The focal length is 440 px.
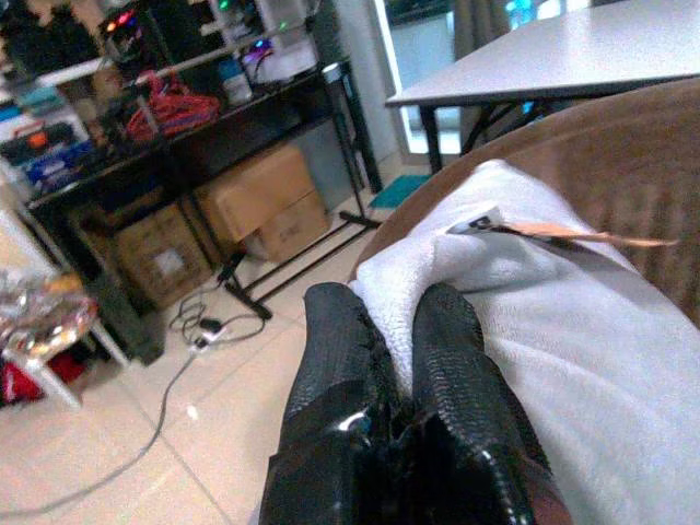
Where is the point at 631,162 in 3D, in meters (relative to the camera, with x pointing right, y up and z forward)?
(0.329, 0.117, 0.524)

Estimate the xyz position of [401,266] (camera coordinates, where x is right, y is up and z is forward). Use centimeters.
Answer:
(0.9, -0.1, 8.4)

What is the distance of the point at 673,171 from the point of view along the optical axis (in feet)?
1.621

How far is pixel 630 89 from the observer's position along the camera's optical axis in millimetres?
630

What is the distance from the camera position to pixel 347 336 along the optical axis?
0.230 feet

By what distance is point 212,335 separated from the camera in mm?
1546

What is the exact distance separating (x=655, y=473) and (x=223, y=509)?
115.5 cm

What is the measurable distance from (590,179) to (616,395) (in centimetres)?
53.2

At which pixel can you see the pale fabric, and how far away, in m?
(569, 327), 0.108 m

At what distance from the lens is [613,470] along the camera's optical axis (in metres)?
0.082

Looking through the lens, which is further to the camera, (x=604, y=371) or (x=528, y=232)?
(x=528, y=232)

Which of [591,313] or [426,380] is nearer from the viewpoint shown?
[426,380]

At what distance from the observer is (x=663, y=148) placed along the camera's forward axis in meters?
0.504

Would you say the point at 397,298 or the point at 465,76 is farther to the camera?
the point at 465,76

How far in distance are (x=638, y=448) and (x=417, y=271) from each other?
0.181ft

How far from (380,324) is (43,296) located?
1.631 m

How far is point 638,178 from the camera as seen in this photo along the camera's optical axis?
518 mm

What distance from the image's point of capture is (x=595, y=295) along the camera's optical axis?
0.398ft
